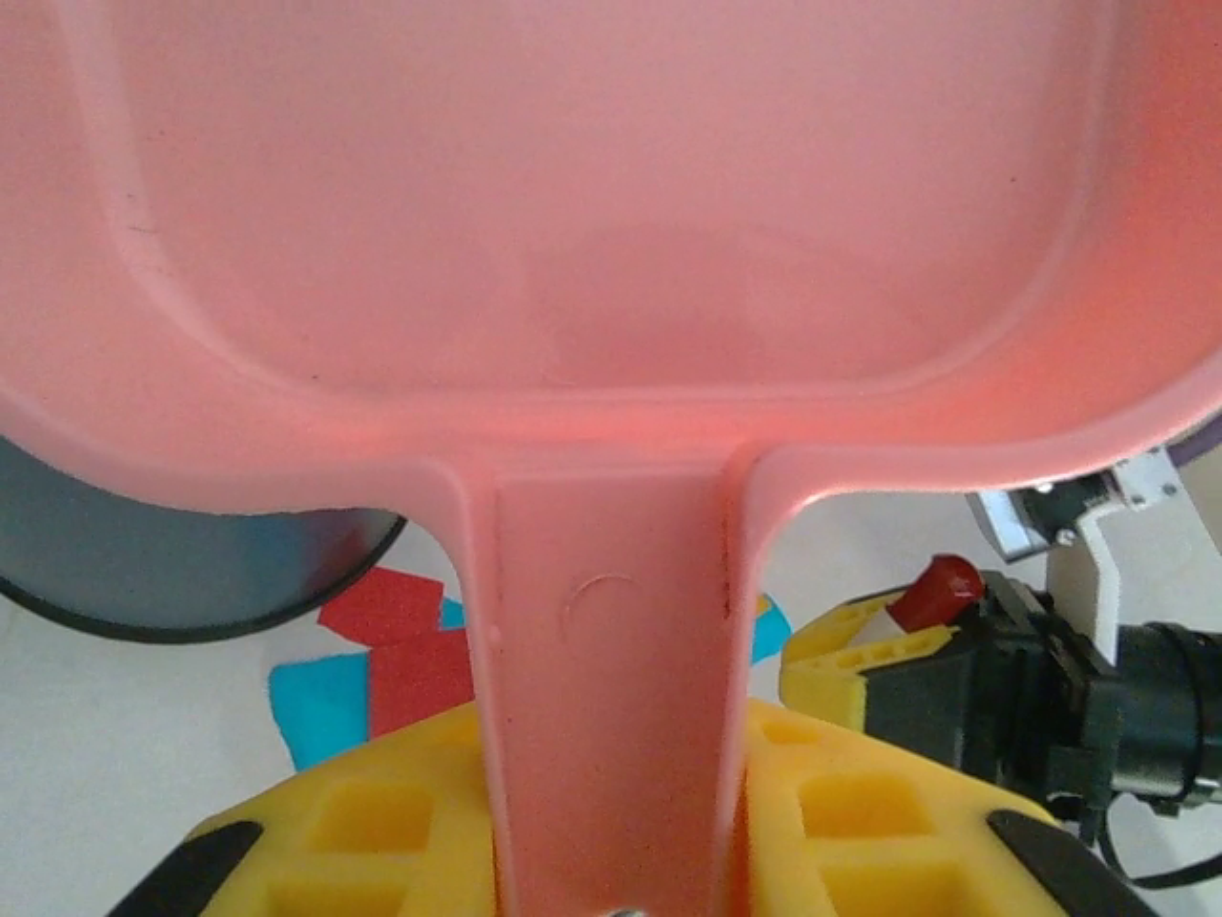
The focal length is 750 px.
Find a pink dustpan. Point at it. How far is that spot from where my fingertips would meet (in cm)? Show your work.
Where the fingertips would meet: at (624, 737), depth ≈ 9.4 cm
Pink dustpan: at (575, 285), depth ≈ 9.0 cm
Ahead = object depth - fingertip depth = 9.0 - 9.4 = -0.4 cm
Right of the fingertips ≈ -0.6 cm
Down from the fingertips ≈ -5.5 cm
Total distance = sqrt(ahead^2 + right^2 + down^2) = sqrt((-0.4)^2 + (-0.6)^2 + (-5.5)^2) = 5.5 cm
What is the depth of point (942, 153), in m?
0.086
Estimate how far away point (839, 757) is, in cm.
7.6
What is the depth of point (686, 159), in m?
0.087
